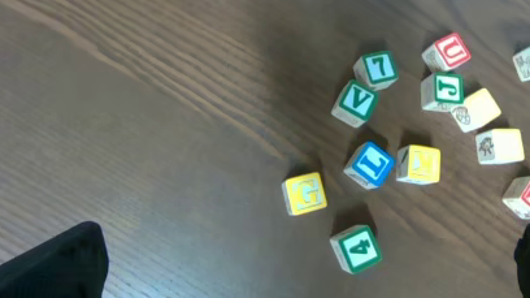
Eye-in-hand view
Input: Determine the physical width of the yellow cube @ <418, 169>. Use a full sentence.
Output: The real-world width of the yellow cube @ <418, 169> is close to 4cm.
Input: camera to the yellow cube @ <418, 169> distance pls
Use a full sentence.
Output: The distance from the camera to the yellow cube @ <418, 169> is 38cm.
